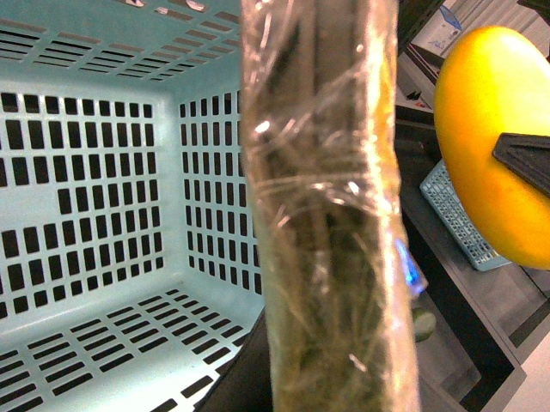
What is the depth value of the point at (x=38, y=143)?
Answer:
approx. 262 mm
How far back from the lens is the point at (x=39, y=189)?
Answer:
approx. 267 mm
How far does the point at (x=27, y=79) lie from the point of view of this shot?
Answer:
approx. 240 mm
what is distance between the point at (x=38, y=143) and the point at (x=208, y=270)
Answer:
approx. 177 mm
